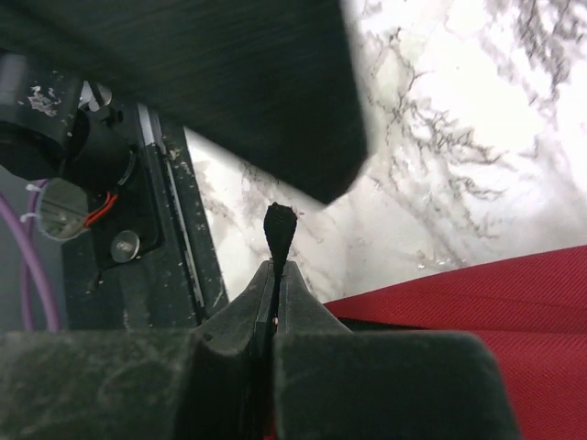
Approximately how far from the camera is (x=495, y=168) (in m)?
0.255

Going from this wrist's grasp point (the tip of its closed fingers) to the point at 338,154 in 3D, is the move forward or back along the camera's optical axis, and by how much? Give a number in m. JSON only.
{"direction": "back", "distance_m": 0.101}

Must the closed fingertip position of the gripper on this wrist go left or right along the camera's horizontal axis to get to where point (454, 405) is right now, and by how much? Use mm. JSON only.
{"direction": "right", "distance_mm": 19}

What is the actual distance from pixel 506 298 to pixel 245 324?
12.8 cm

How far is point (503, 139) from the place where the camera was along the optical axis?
0.259 meters

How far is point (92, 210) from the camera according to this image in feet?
1.158

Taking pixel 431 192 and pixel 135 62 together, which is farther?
pixel 431 192

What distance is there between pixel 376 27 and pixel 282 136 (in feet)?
1.078

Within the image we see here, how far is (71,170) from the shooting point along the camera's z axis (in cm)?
29.9

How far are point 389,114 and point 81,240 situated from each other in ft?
1.023

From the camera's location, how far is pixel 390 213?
0.269m

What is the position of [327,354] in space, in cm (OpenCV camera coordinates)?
(0.3, 1.2, 3.2)

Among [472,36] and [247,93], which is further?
[472,36]

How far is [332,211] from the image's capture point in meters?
0.284

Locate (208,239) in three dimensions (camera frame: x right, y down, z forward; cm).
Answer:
(-7.9, 1.5, 32.6)

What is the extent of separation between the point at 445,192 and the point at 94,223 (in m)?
0.318

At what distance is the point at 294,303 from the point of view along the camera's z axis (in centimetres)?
9.7

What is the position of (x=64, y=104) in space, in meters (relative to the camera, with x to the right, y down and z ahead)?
(-0.168, -0.086, 0.258)

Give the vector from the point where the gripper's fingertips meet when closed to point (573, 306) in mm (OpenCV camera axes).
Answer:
(125, 16, 3)

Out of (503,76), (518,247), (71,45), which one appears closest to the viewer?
(71,45)

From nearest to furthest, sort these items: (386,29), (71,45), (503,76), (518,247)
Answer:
(71,45)
(518,247)
(503,76)
(386,29)

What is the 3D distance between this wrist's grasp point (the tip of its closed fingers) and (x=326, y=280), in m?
0.126

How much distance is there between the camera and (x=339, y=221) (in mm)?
279

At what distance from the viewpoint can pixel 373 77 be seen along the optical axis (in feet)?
1.007

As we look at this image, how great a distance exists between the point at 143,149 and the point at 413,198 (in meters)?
0.265

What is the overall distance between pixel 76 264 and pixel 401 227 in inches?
11.87

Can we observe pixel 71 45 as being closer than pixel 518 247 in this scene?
Yes
